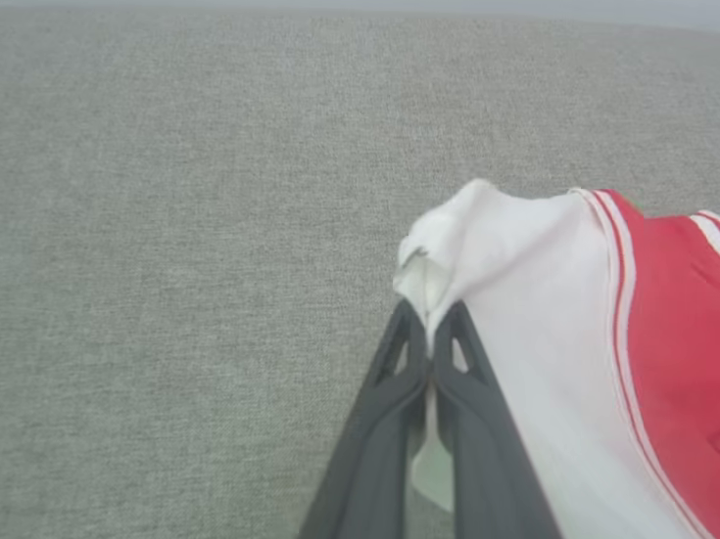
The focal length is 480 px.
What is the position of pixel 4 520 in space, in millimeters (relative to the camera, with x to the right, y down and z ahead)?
(-113, 81, 170)

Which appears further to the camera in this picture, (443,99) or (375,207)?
(443,99)

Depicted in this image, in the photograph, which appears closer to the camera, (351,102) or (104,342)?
(104,342)

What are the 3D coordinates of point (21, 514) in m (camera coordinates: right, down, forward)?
(-0.109, 0.079, 0.171)

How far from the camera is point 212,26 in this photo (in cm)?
31.5

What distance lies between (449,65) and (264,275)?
173mm

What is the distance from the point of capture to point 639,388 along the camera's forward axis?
0.169 meters

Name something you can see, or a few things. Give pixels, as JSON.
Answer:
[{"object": "sleeve", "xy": [515, 261]}]

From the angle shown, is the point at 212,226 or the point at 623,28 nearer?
the point at 212,226

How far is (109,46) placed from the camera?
0.304 m

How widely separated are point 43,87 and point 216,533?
24.7 cm

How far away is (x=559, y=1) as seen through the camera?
1.527 ft

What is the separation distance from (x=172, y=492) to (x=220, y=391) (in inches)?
1.40

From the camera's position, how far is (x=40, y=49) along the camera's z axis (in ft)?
0.999

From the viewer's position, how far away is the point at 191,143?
252mm

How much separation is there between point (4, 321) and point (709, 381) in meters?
0.277

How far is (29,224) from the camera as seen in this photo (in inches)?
9.03

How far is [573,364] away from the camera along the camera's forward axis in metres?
0.172
